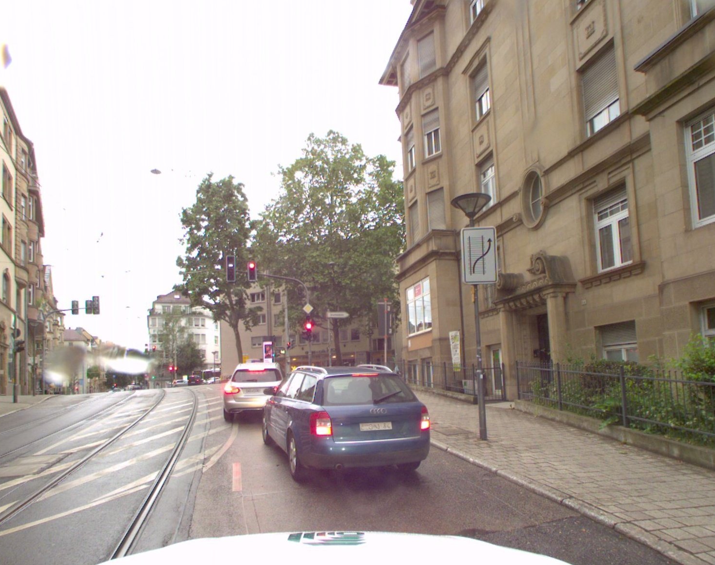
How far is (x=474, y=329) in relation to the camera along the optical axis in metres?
17.6

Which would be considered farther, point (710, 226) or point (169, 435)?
point (169, 435)

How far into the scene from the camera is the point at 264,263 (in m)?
54.6

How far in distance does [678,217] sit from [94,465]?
10.7 metres

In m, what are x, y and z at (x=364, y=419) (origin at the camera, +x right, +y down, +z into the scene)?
(0.07, 1.57, 5.32)

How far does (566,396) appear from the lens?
10155 millimetres

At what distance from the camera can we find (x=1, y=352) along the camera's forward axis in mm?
26145

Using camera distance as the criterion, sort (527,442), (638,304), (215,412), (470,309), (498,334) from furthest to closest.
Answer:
(470,309) > (498,334) > (215,412) > (638,304) > (527,442)

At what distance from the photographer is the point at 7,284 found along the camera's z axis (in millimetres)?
28682

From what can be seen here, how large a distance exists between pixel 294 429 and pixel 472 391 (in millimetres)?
12732

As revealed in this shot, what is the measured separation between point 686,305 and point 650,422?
2.34m

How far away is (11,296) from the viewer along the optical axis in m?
29.7

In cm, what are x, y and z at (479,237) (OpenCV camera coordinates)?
(213, -73, 878)

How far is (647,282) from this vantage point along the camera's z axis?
1070 cm

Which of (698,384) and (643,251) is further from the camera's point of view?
(643,251)

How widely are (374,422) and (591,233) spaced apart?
9496mm

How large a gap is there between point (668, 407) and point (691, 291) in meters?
2.51

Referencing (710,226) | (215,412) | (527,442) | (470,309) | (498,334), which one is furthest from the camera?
(470,309)

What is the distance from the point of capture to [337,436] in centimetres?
525

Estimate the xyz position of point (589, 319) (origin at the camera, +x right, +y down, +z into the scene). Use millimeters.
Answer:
(5685, 972, 12123)

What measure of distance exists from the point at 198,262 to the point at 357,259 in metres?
19.6

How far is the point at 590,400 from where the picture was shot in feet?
29.6

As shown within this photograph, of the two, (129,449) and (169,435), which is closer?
(129,449)
